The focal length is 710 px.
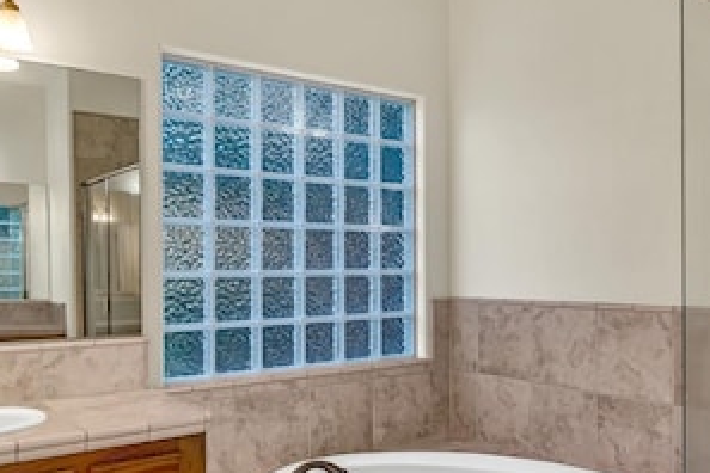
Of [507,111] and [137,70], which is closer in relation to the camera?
[137,70]

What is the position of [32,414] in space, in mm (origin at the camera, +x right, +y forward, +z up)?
(-941, 2144, -526)

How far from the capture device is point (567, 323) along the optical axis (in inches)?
110

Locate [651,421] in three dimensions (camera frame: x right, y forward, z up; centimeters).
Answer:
(106, 246, -66)

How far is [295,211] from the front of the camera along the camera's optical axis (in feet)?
10.1

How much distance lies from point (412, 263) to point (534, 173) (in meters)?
0.75

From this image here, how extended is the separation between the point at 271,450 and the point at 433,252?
118 cm

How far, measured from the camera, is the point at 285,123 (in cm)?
306

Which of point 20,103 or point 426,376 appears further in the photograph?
point 426,376

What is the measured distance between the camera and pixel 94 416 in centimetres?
213

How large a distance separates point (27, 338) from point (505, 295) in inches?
73.2

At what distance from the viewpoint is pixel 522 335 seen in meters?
2.97

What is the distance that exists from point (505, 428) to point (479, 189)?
3.53ft

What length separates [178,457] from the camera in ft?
6.93

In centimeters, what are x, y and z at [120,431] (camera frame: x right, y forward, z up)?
(-64, 200, -54)

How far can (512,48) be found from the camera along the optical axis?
311 cm

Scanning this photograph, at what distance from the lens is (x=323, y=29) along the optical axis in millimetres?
3057

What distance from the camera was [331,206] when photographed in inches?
125

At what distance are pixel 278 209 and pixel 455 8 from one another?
51.9 inches

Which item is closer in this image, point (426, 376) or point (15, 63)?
point (15, 63)

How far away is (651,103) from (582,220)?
51 centimetres
